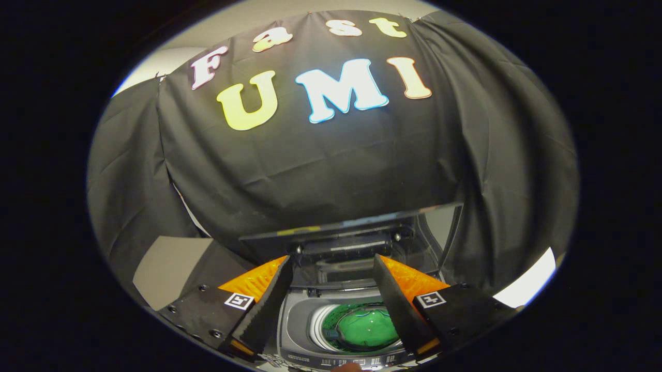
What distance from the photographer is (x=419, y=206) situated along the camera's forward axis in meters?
0.882

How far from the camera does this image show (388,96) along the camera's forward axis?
0.618m

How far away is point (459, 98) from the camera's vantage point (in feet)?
1.677

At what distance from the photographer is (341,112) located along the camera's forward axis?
0.663m

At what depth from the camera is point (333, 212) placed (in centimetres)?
86.2

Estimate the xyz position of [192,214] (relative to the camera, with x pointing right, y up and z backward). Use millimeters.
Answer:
(-889, -149, -766)

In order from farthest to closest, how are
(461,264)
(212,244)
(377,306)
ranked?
1. (461,264)
2. (377,306)
3. (212,244)

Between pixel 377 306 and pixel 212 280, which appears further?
pixel 377 306

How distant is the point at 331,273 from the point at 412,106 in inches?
32.44

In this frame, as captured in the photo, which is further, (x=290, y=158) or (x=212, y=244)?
(x=290, y=158)

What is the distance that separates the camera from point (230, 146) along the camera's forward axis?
2.300ft

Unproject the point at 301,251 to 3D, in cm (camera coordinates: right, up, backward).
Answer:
(-5.6, -11.0, -25.8)

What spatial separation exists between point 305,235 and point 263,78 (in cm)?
85.0

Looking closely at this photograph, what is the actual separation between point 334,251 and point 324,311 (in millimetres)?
307

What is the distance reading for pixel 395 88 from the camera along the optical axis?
1.966ft

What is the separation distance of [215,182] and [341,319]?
0.912 m

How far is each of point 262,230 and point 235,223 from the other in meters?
0.176

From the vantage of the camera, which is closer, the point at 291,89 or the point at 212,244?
the point at 212,244

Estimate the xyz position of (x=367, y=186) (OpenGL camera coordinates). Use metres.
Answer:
(0.156, 0.036, -0.804)

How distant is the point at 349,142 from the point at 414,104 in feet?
1.292

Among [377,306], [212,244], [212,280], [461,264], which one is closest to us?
[212,280]

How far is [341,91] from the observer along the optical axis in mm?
616

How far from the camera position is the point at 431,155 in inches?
29.62
